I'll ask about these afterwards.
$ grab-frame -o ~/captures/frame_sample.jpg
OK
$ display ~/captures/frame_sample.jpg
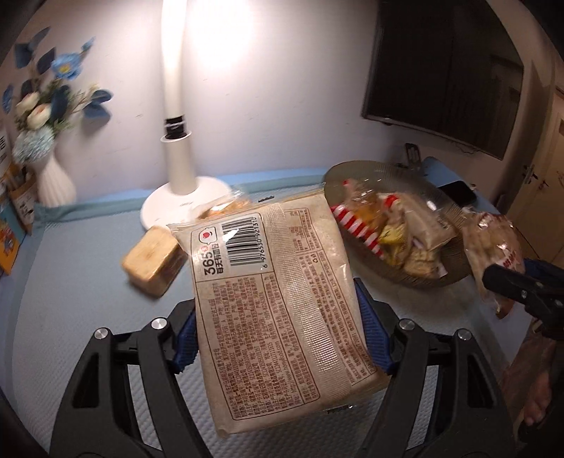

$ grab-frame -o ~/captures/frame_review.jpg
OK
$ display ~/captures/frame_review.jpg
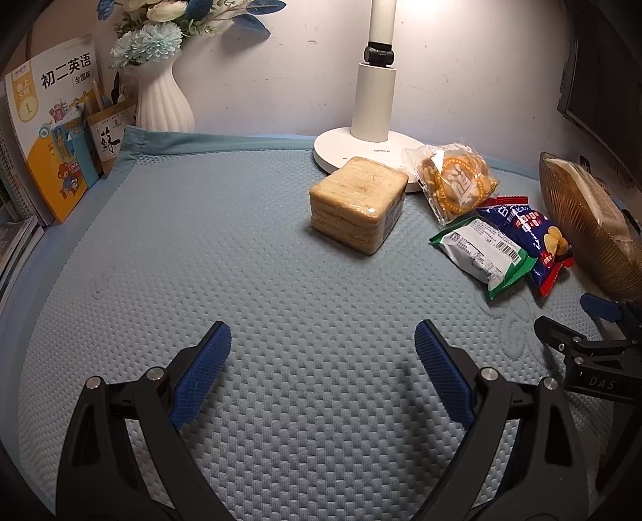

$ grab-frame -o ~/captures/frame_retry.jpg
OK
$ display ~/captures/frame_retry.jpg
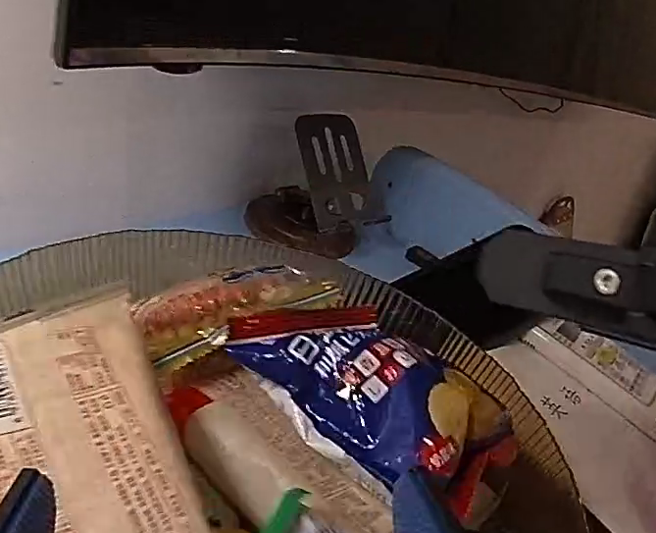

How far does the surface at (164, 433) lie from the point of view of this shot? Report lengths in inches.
6.4 inches
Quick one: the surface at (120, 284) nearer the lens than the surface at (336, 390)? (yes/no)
no
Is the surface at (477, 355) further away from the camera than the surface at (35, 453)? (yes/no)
yes
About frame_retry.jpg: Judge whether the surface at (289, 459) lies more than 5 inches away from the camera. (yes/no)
yes
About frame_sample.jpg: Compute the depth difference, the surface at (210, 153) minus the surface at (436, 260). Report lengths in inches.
5.7 inches
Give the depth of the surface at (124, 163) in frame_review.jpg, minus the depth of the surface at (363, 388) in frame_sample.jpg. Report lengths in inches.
7.2 inches
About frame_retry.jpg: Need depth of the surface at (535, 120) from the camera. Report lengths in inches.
31.9 inches
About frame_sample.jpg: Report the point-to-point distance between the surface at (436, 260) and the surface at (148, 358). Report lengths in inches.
12.8 inches
